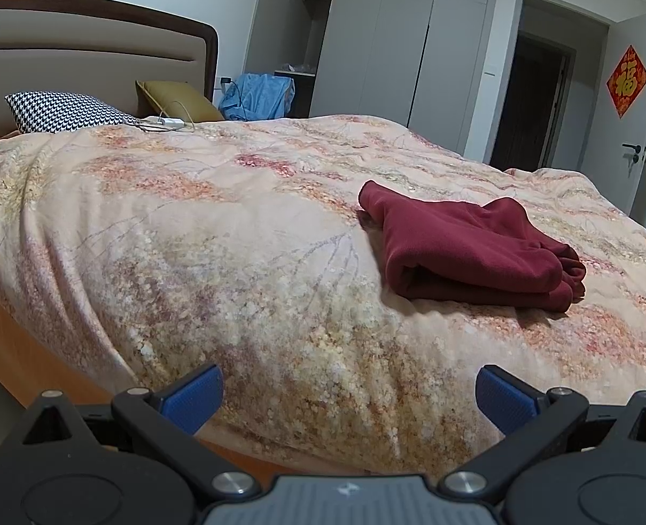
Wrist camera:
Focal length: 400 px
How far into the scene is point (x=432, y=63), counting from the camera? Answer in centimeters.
Close to 276cm.
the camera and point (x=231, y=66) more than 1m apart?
yes
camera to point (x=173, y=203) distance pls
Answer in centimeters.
45cm, roughly.
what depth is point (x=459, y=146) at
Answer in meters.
Point (x=459, y=146) sits about 2.93m away.
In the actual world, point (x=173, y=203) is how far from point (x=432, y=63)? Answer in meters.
Approximately 2.94m.
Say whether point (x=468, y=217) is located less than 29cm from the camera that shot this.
no
